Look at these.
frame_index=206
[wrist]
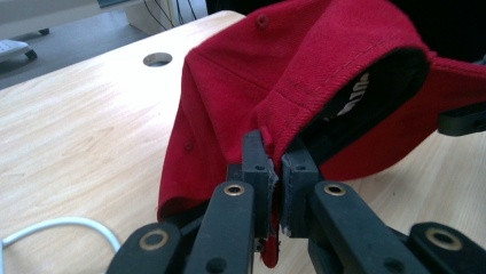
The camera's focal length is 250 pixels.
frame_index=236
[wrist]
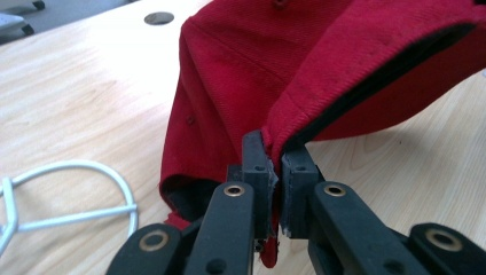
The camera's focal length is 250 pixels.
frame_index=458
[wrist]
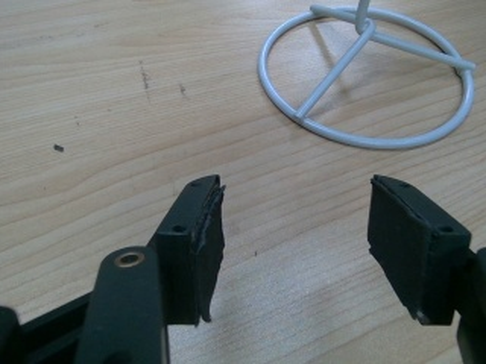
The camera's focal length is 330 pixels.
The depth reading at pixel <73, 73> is 22.1 centimetres.
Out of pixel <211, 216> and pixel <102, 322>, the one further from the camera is pixel <211, 216>.
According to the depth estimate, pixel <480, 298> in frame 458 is 6.0 centimetres from the camera.
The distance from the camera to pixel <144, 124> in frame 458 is 19.4 centimetres.
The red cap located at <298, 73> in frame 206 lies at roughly 10.2 centimetres from the camera.
